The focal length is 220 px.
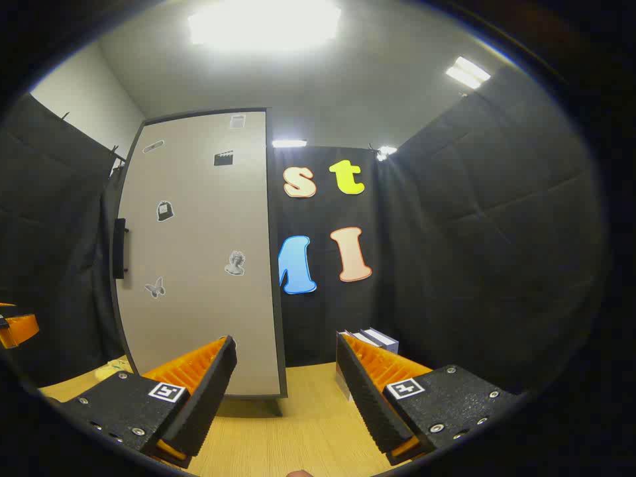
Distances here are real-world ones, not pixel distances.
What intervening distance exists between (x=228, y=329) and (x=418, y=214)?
93.3cm

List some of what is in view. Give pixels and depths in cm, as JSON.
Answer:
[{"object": "closed grey cabinet door", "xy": [197, 252], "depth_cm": 36.8}]

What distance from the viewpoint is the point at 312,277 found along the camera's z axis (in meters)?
1.068

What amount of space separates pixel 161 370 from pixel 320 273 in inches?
40.14

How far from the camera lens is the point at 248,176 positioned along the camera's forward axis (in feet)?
1.371

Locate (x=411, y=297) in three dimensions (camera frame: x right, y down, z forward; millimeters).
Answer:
(443, 300, 887)

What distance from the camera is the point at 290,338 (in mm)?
1039

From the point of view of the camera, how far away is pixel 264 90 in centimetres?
181.0

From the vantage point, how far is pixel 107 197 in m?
0.835

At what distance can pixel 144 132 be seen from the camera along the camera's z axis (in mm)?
372

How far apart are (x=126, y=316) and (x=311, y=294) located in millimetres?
906

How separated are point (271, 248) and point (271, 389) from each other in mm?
363

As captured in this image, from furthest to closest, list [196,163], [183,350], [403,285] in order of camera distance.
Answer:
[403,285]
[196,163]
[183,350]

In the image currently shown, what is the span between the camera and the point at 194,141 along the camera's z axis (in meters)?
0.403

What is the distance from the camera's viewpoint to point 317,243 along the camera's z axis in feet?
3.636

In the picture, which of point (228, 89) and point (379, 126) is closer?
point (228, 89)

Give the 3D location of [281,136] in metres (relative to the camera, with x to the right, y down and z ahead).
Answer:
(-0.451, -1.642, 2.634)

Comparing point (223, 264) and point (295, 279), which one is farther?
point (295, 279)
